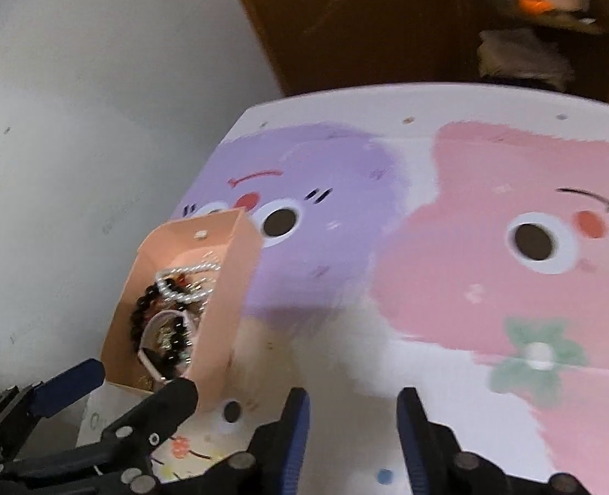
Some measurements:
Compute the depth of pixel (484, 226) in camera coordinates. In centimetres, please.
~25.8 centimetres
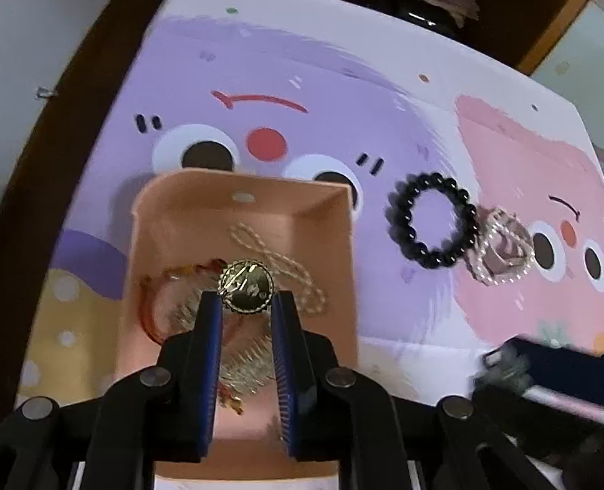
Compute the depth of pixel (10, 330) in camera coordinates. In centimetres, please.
~67.7 centimetres
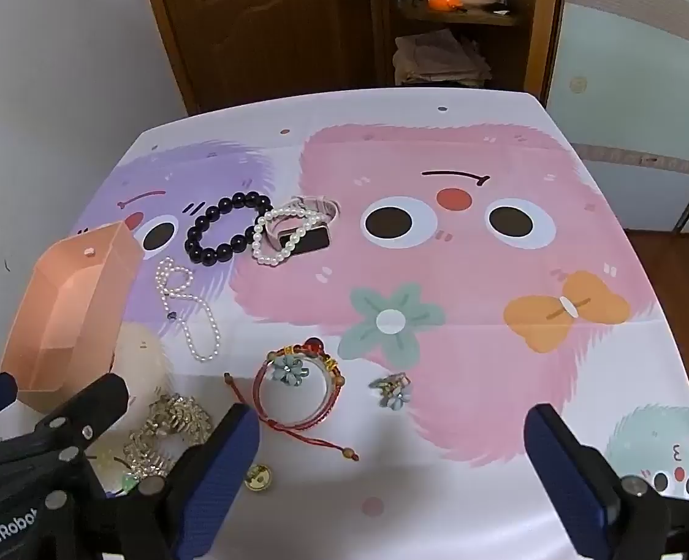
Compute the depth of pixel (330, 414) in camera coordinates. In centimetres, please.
~22.4 centimetres
